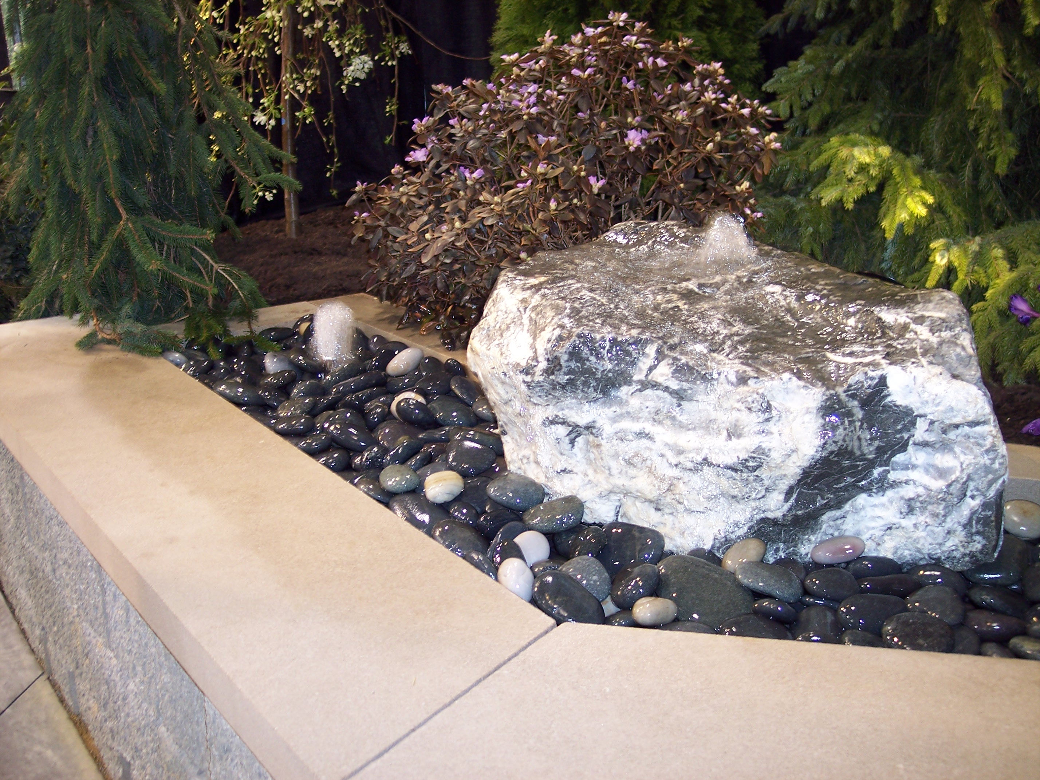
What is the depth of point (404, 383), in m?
2.458
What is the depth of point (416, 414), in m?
2.274
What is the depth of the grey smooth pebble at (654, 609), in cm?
165.9
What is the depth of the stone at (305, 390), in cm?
245.2
